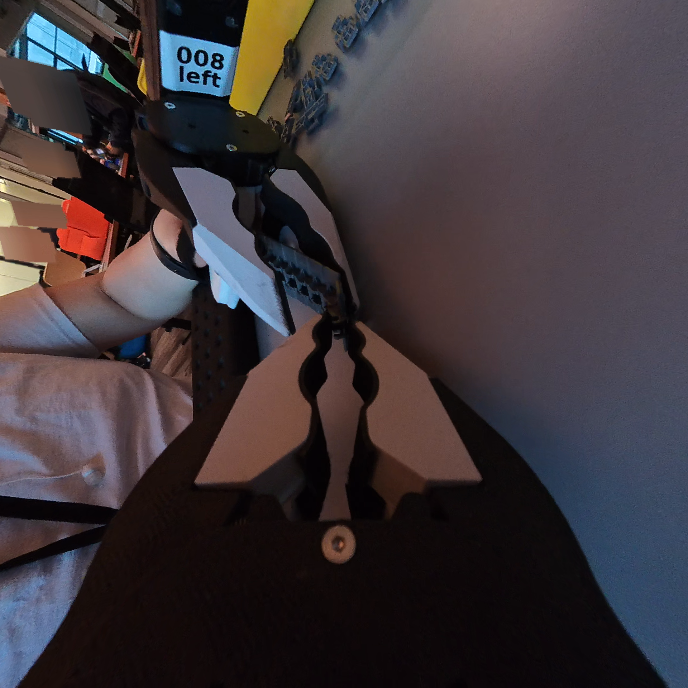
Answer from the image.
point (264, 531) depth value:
5.2 centimeters
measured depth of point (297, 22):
26.4 centimeters
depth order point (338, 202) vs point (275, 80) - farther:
Point (275, 80)
